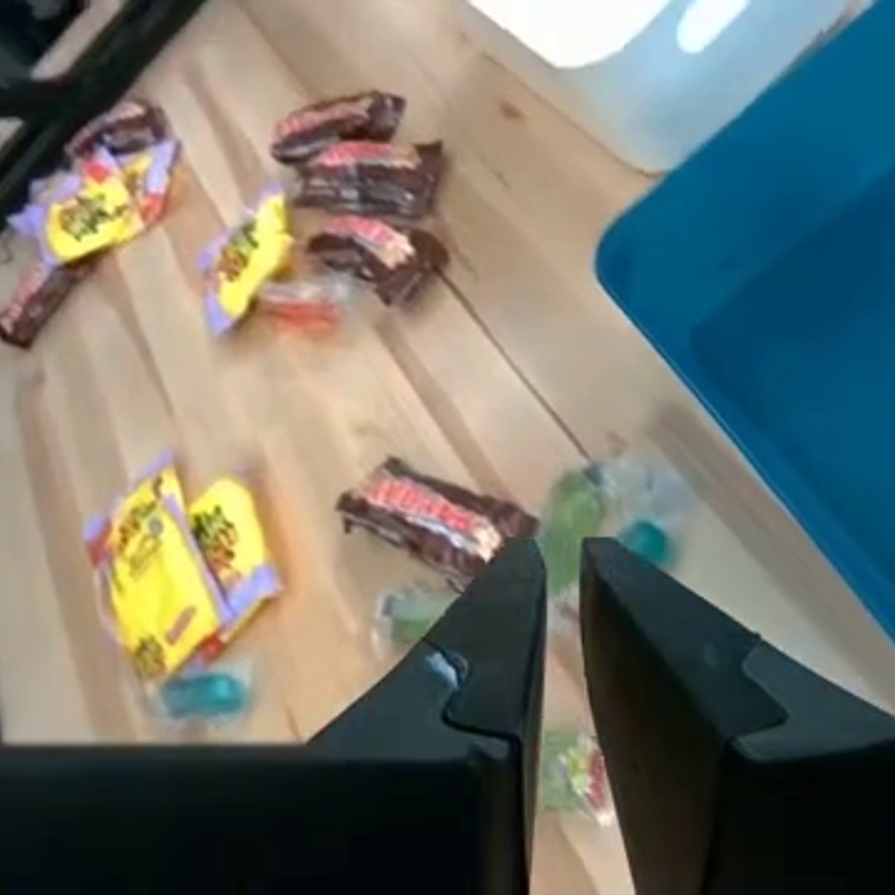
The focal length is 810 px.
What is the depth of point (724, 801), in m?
0.06
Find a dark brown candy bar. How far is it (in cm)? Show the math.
Position in the image: (441, 520)
Edge pixels: (416, 555), (452, 484)
Size in the image = √((452 − 416)² + (555 − 484)²) = 80 px
Real size ≈ 3.3 cm
Depth = focal length × real size ÷ size in the image = 810 × 3.3 ÷ 80 = 33.4 cm
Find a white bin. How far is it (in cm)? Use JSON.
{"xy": [650, 70], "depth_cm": 30.1}
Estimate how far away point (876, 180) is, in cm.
30.3
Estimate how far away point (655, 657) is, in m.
0.07
